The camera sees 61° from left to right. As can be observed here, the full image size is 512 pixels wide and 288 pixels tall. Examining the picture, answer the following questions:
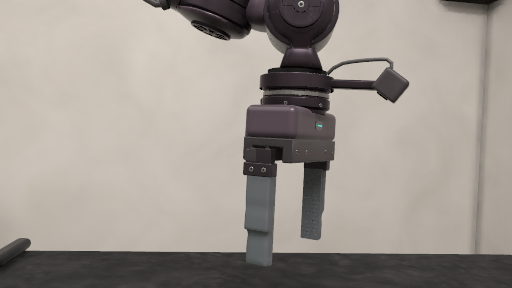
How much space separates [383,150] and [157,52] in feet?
3.407

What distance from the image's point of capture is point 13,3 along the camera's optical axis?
1.683m

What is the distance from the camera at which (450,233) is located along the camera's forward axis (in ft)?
6.385

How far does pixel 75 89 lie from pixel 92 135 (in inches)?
7.55

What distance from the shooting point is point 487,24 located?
1942 mm

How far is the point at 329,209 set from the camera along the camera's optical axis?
186.9cm

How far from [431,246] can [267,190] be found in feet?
5.948

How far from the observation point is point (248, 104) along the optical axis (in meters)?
1.813

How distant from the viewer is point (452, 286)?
640mm

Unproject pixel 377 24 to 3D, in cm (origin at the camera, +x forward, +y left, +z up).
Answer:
(188.0, -52.3, 51.4)

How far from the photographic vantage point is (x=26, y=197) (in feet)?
5.592

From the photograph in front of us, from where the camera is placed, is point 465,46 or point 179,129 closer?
point 179,129

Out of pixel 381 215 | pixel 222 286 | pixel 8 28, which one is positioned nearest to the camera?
pixel 222 286

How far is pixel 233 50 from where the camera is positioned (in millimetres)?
1800

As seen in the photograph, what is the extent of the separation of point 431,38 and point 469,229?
86.7cm

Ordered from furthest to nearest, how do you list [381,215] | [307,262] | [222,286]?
[381,215]
[307,262]
[222,286]

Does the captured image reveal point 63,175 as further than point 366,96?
No

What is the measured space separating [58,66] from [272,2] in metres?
1.555

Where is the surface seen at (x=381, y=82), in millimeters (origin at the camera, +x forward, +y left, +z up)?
(370, -106, 52)

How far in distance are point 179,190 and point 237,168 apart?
253 mm

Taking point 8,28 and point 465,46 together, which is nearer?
point 8,28

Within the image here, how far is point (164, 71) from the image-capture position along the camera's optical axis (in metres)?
1.764

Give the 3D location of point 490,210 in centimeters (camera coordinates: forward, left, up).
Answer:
(187.1, -100.5, -28.5)
